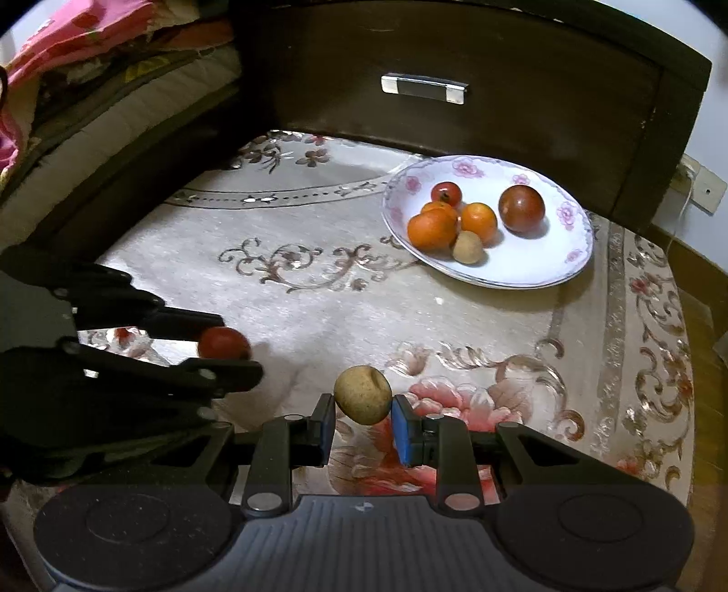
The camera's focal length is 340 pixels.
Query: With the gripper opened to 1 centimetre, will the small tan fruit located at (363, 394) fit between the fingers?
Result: no
